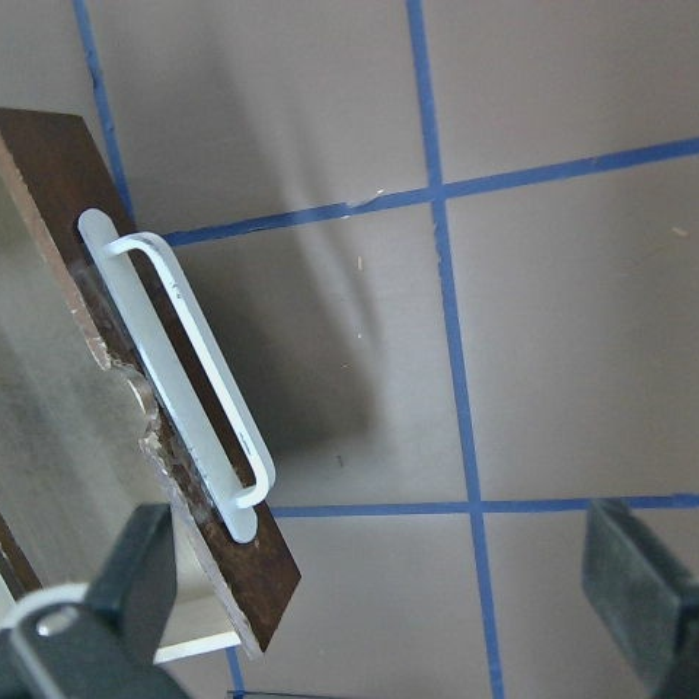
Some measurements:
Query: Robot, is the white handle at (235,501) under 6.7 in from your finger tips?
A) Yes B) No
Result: B
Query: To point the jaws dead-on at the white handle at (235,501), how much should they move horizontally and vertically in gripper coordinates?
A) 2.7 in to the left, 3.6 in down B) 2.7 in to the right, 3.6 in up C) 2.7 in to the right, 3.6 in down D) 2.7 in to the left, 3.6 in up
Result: A
